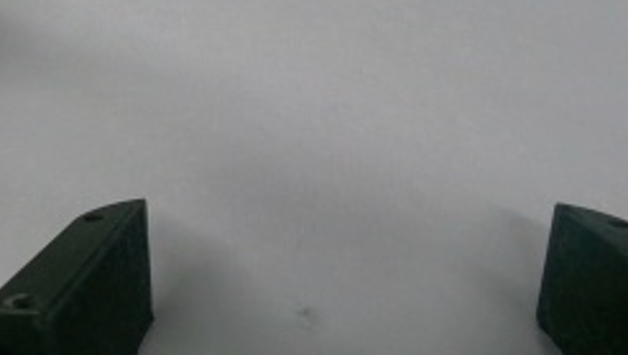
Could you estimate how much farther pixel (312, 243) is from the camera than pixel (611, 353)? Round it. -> Estimated 4 cm.
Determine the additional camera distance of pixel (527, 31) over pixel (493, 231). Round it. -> It's 3 cm deeper.
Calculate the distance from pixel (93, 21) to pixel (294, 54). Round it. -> They're about 5 cm apart.
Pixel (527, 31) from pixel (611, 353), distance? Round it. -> ~9 cm
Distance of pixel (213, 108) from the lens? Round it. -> 13 cm or so.
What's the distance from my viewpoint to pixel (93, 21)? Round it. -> Looks like 14 cm.
